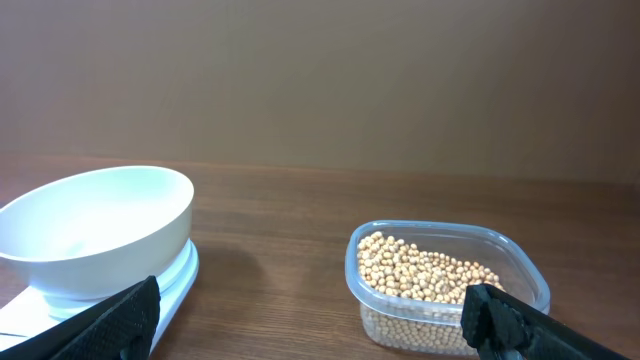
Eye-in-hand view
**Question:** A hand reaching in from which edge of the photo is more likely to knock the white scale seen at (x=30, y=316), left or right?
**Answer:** left

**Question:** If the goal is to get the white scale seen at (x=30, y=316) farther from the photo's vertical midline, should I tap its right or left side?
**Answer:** right

